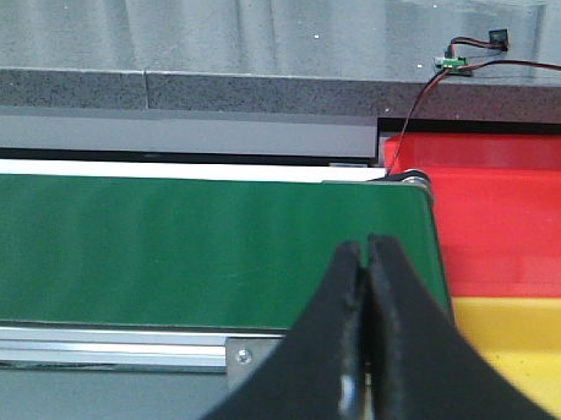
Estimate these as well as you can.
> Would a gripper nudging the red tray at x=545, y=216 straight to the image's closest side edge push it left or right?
right
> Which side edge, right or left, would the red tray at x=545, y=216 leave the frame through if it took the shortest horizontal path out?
right
